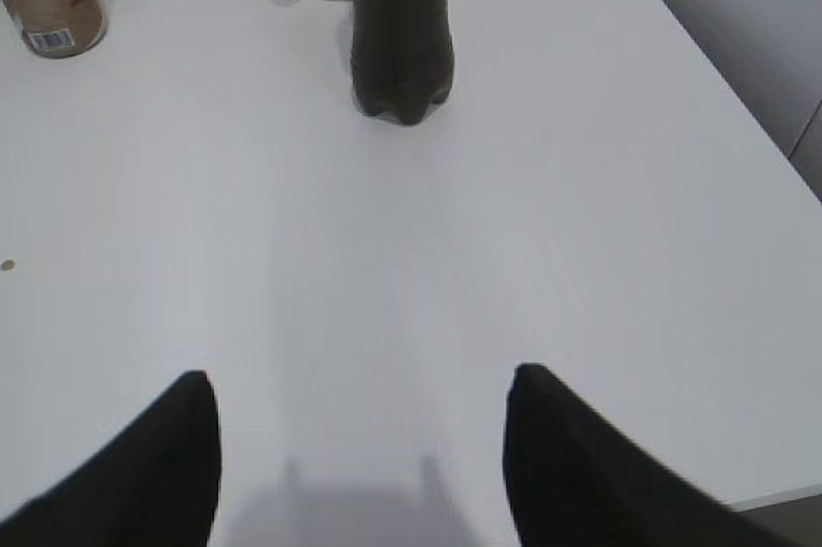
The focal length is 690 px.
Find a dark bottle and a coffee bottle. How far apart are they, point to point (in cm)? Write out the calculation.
Dark bottle: pixel (401, 34), depth ≈ 34.2 cm
Coffee bottle: pixel (54, 9), depth ≈ 42.6 cm
Difference across the image ≈ 21.2 cm
Depth difference = 42.6 - 34.2 = 8.4 cm
Distance = √(difference across the image² + depth difference²) = √(21.2² + 8.4²) = 22.8 cm
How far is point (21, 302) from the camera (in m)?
0.341
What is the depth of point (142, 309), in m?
0.333
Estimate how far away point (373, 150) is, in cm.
38.1
